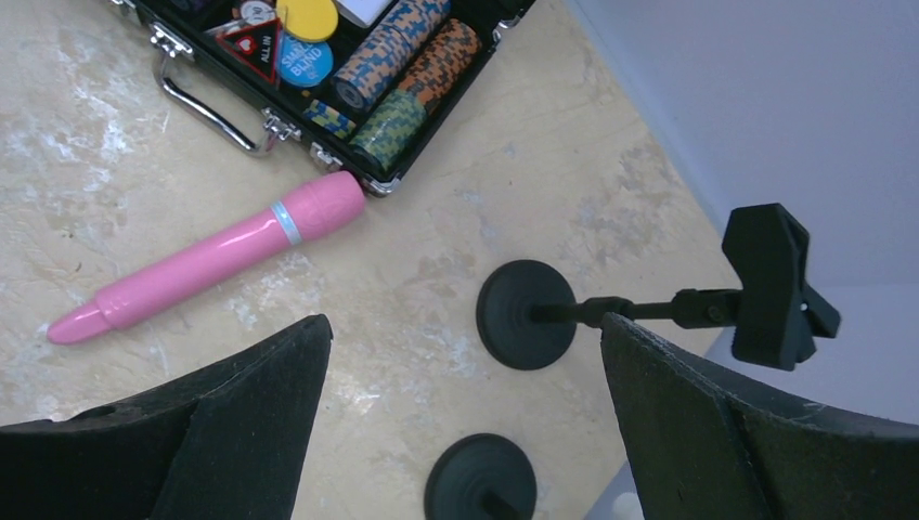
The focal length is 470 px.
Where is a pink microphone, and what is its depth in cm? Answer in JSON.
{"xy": [323, 205], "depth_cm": 36.8}
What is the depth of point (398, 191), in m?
0.438
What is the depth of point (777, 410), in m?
0.075
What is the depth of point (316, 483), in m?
0.385
